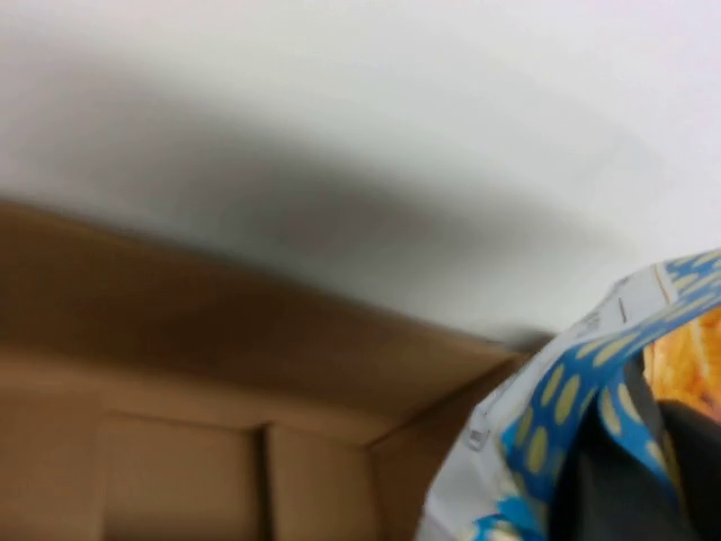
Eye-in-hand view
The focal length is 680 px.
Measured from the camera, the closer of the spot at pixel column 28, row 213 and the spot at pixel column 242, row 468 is the spot at pixel column 28, row 213.
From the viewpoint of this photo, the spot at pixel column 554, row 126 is 29.6 centimeters away.
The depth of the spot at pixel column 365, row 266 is 35.7 centimeters.
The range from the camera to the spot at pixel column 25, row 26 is 22.6 centimeters.
